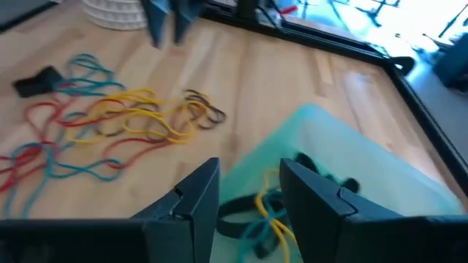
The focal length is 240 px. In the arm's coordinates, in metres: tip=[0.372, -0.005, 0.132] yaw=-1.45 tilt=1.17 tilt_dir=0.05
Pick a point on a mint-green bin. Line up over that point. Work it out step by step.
Mint-green bin: pixel (312, 134)
Spot straight below the gripper: below the picture
Error right in the picture ≈ 0.136 m
Error up in the picture ≈ 0.188 m
Picture right, in the arm's axes = (cos(yaw), sin(yaw)) = (cos(-1.45), sin(-1.45)) = (0.121, -0.993)
Picture up, in the arm's axes = (-sin(yaw), cos(yaw)) = (0.993, 0.121)
Move = error right × picture right + error up × picture up = 0.136 × (0.121, -0.993) + 0.188 × (0.993, 0.121) = (0.203, -0.112) m
New position = tip + move = (0.372, -0.005) + (0.203, -0.112) = (0.575, -0.117) m
Length of the move = √(0.203² + (-0.112)²) = 0.232 m
Lined up before the move (within 0.02 m)? 0.232 ≥ 0.02, so no
